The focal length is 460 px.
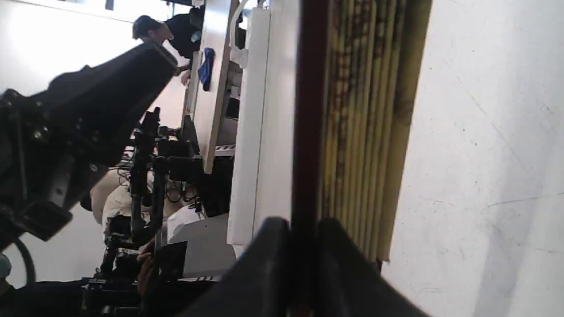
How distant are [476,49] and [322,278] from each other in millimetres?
194

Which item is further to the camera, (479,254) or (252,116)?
(252,116)

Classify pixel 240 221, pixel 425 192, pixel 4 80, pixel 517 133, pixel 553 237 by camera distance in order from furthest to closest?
pixel 4 80, pixel 240 221, pixel 425 192, pixel 517 133, pixel 553 237

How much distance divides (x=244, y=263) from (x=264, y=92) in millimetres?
691

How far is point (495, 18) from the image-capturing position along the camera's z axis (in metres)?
0.23

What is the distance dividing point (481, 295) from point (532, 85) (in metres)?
0.10

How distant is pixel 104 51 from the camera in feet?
13.51

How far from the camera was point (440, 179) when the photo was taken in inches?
10.60

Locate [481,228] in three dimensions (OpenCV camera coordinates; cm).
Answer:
(10.1, 3.6, 23.2)

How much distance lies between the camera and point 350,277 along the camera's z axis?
86mm

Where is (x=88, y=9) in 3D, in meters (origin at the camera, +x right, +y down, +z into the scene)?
(-1.778, -1.379, 4.311)

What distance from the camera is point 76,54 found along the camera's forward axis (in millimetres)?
4087

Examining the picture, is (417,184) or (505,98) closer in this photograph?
(505,98)

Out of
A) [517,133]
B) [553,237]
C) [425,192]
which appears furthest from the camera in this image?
[425,192]

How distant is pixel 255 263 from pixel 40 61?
4.53 m

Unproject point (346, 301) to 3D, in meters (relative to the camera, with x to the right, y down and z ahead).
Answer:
(0.011, 0.024, 0.079)

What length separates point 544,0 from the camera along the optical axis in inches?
7.92

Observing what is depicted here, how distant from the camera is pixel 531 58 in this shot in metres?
0.21

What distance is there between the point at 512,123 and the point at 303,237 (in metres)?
0.15

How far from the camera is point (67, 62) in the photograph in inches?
159.27

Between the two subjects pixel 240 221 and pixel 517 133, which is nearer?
pixel 517 133

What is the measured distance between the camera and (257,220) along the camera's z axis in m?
0.73
